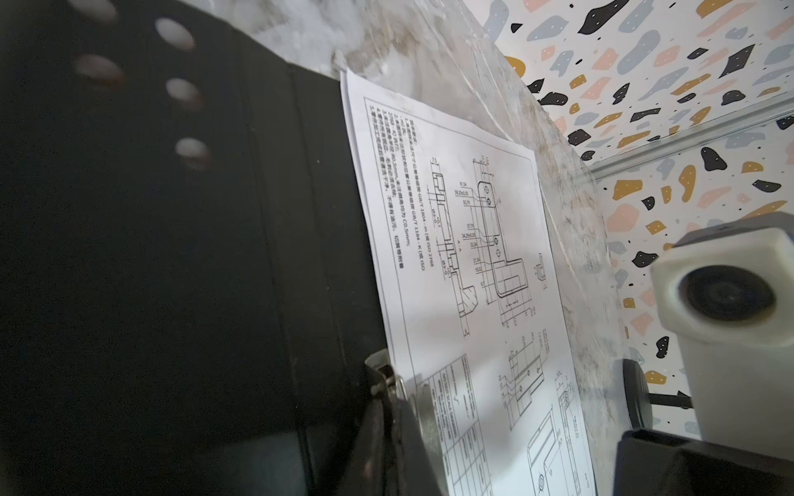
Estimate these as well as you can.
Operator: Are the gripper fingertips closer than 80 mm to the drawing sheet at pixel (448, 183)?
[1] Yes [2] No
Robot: [2] No
